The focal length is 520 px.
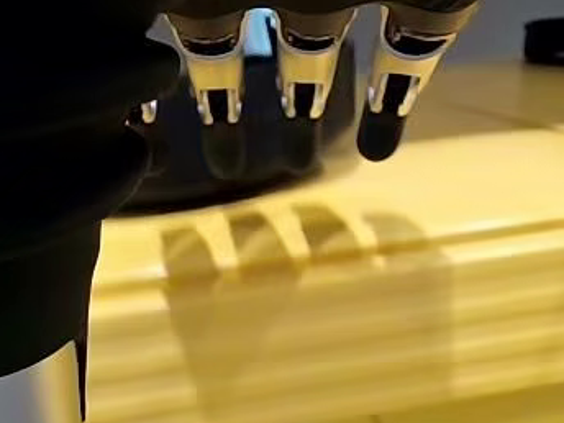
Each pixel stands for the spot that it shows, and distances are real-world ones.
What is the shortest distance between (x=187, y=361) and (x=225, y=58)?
0.082 m

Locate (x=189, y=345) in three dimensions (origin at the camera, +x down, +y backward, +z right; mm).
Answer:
(37, -139, -26)

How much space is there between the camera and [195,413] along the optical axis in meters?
0.145

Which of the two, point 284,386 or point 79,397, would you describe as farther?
point 284,386

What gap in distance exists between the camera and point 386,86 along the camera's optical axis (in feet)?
0.464

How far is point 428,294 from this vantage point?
0.145m

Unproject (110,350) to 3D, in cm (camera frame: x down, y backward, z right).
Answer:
(3.7, -13.7, -4.6)

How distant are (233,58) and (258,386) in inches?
3.58

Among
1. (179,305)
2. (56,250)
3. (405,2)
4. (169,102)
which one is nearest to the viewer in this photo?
(56,250)

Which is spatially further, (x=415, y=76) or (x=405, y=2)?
(x=415, y=76)

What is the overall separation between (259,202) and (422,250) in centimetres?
6.4

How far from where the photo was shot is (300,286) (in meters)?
0.139

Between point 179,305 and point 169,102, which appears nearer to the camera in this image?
point 179,305

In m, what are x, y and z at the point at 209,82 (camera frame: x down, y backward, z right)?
(-0.035, -0.144, -0.020)

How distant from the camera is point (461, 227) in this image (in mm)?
152

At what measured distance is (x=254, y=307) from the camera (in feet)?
0.457

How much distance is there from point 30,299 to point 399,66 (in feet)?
0.346

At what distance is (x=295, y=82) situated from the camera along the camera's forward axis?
150 mm

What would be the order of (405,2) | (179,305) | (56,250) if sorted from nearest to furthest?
(56,250), (405,2), (179,305)

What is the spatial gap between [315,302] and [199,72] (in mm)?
70

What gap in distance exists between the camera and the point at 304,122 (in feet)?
0.538

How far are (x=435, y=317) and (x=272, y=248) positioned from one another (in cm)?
5.1

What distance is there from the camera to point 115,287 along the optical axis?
138mm
